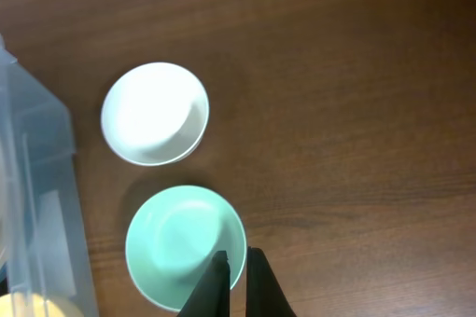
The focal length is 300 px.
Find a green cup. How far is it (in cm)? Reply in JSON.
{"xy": [187, 226], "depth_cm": 34.5}
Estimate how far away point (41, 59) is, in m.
0.421
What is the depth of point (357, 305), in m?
0.315
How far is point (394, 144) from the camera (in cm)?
35.2
